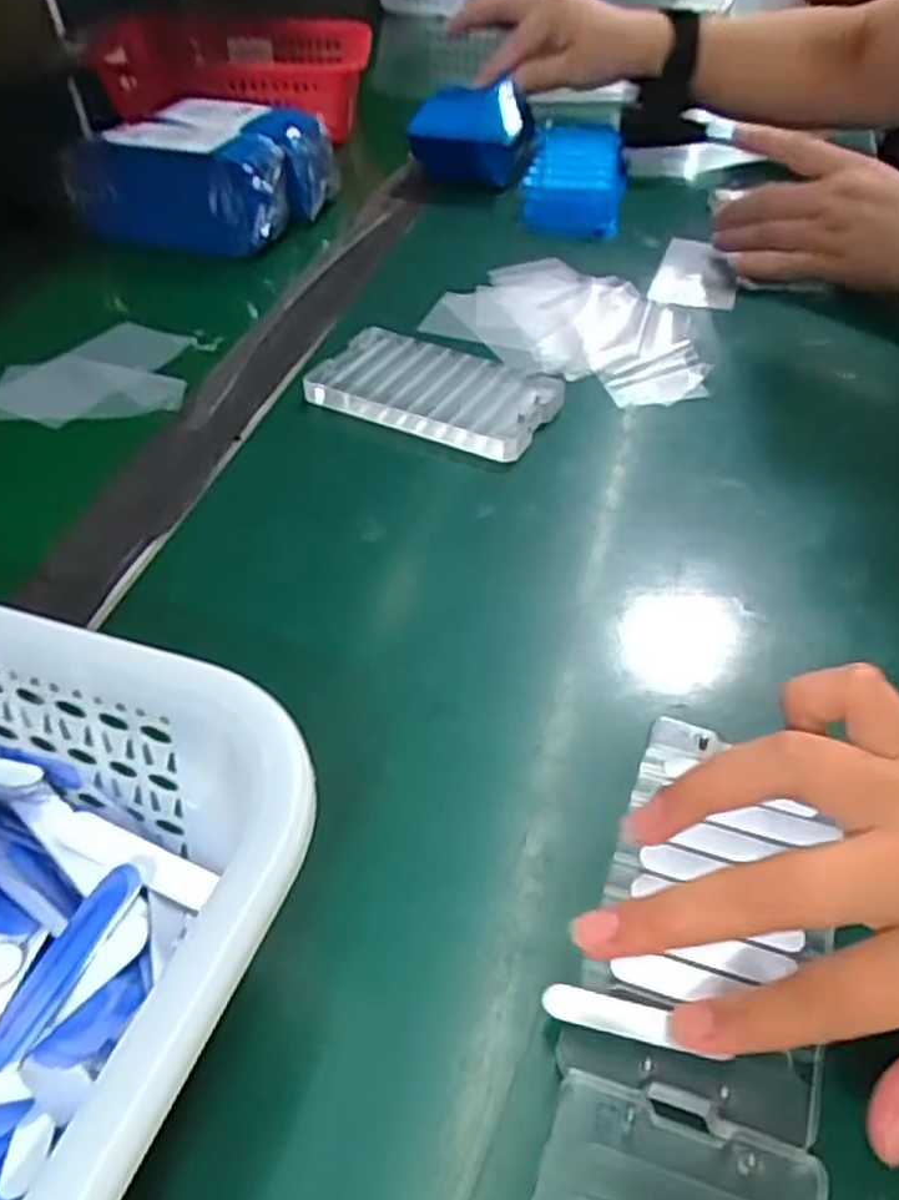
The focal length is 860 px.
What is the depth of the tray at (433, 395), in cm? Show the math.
Endpoints: (326, 359), (546, 424)
Actual size: about 12.3 cm
Size in pixels = sqrt((546 - 326)^2 + (424 - 359)^2) = 229 px
Distance = focal length * actual size / size in pixels = 860 * 12.3 / 229 = 46.2 cm
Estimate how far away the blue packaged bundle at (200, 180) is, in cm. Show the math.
Endpoints: (64, 178), (337, 178)
Actual size: about 19.0 cm
Size in pixels = 337 - 64 = 273 px
Distance = focal length * actual size / size in pixels = 860 * 19.0 / 273 = 59.9 cm
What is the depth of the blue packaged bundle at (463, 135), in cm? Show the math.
Endpoints: (407, 135), (533, 135)
Actual size: about 9.7 cm
Size in pixels = 533 - 407 = 126 px
Distance = focal length * actual size / size in pixels = 860 * 9.7 / 126 = 66.2 cm
